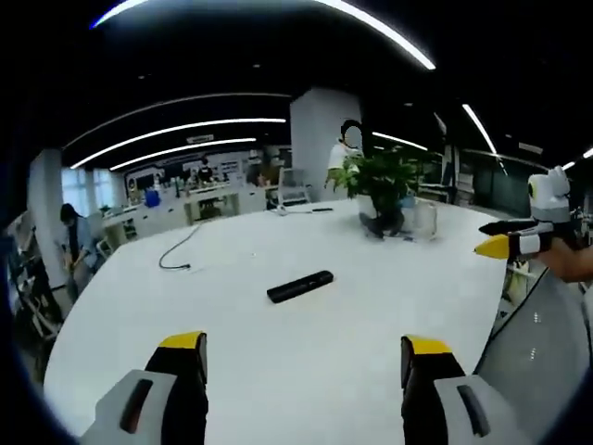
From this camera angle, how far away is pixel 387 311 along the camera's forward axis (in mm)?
316

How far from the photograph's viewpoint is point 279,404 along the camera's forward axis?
0.167 metres

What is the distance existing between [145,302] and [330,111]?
341.6 cm

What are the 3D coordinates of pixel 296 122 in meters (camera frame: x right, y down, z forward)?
(-0.199, -2.192, 3.265)

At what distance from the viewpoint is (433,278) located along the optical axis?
390 mm

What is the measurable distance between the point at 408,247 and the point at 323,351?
455mm

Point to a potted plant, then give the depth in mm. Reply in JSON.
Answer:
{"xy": [383, 180], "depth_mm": 659}

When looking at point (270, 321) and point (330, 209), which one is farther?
point (330, 209)

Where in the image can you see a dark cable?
(178, 267)

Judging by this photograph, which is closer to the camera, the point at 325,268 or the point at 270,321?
the point at 270,321

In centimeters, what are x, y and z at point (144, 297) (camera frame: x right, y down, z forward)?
(-40.9, 14.7, 34.7)

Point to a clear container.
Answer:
(424, 220)

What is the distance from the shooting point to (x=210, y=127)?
3.429 m

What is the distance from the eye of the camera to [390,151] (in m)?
0.694

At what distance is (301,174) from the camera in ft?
9.868

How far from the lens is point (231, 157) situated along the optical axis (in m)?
3.796

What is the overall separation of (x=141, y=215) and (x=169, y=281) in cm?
229.0

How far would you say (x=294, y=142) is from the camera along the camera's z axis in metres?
3.502

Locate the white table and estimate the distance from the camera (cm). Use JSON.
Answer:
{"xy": [278, 344], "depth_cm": 26.4}

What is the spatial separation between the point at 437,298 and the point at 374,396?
248mm

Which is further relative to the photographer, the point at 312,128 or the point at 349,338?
the point at 312,128
